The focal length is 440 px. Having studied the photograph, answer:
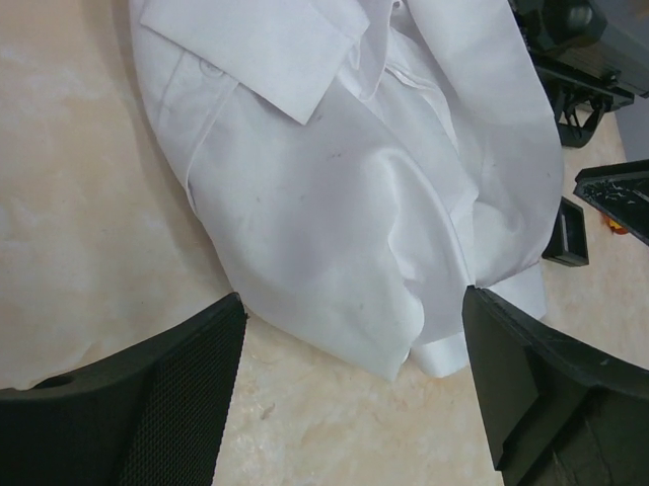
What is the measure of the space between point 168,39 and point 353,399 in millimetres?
227

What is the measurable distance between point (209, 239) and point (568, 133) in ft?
1.504

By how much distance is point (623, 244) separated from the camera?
59.7cm

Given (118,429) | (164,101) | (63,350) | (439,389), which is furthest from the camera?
(439,389)

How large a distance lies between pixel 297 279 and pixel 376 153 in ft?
0.249

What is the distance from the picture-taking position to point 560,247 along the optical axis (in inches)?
17.40

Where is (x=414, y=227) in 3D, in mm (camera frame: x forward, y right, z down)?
(233, 49, -8)

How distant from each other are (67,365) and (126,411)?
0.148 m

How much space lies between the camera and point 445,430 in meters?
0.322

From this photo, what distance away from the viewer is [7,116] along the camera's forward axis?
20.1 cm

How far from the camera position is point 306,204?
0.231 metres

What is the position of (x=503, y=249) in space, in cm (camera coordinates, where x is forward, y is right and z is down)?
(36.3, 15.3, 0.6)

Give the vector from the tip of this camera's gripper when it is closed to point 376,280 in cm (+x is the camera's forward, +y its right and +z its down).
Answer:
(7.0, 1.5, 0.0)

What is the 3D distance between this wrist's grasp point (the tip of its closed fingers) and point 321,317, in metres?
0.078

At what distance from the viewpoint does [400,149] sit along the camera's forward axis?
0.227m

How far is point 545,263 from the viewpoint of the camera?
0.455 metres

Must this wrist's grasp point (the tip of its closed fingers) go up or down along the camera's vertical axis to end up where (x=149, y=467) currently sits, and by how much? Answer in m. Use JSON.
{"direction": "down", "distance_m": 0.021}

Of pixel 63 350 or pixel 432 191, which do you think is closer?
pixel 63 350

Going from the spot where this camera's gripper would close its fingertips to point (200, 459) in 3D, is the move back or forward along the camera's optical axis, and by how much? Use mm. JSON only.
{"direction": "back", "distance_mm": 42}

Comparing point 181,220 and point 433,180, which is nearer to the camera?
point 181,220

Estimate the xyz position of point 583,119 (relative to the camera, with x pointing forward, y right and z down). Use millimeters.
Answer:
(569, 354, -169)

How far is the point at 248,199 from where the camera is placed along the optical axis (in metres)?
0.222

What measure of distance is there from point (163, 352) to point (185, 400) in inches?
0.51

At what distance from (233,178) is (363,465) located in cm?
19.3

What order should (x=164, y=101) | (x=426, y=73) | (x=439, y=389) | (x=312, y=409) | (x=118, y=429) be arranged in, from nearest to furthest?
1. (x=118, y=429)
2. (x=164, y=101)
3. (x=312, y=409)
4. (x=439, y=389)
5. (x=426, y=73)

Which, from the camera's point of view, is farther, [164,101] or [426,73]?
[426,73]

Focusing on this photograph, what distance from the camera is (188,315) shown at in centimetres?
22.9
